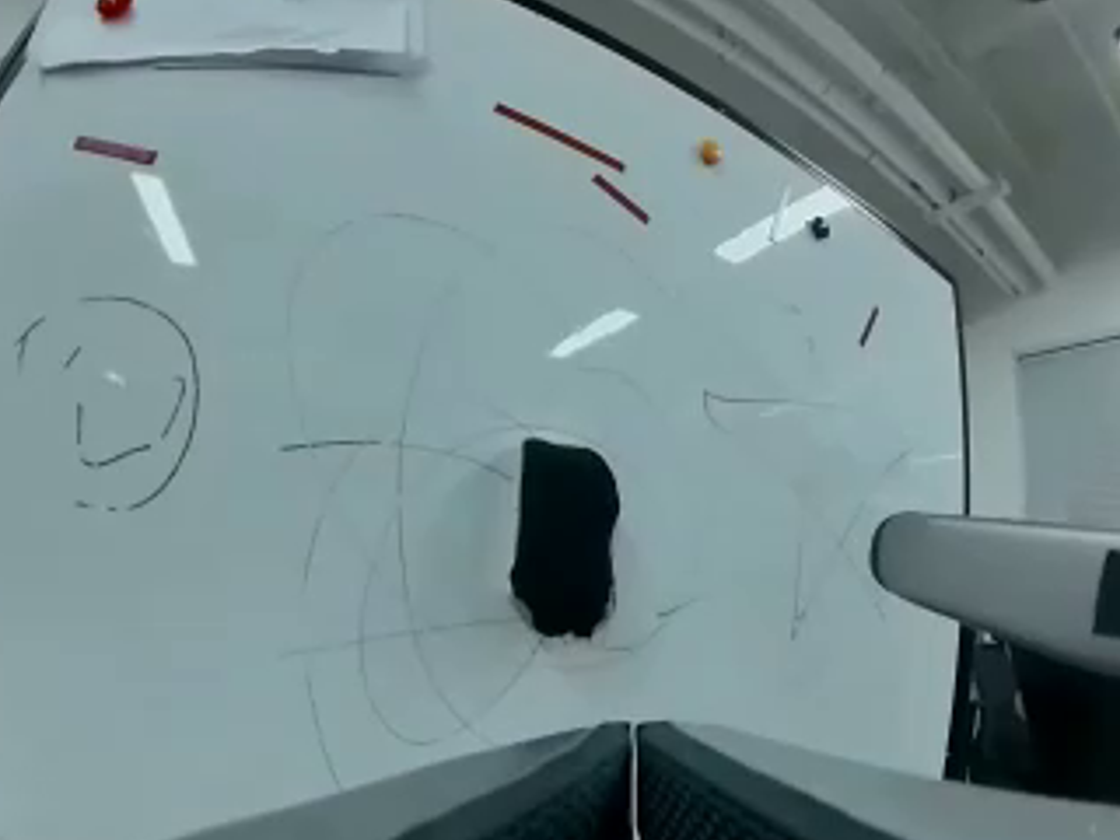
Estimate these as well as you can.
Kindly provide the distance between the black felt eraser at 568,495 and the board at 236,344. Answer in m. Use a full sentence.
In the real scene, the black felt eraser at 568,495 and the board at 236,344 are separated by 0.241 m, point to point.
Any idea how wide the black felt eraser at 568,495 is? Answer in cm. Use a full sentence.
The estimated width of the black felt eraser at 568,495 is 6.4 cm.
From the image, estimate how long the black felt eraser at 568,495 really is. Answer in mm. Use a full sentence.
The physical length of the black felt eraser at 568,495 comes to roughly 131 mm.
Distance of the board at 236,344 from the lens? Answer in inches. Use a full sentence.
The board at 236,344 is at a depth of 11.3 in.
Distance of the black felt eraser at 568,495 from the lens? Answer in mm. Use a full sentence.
From where the picture was taken, the black felt eraser at 568,495 is about 360 mm away.
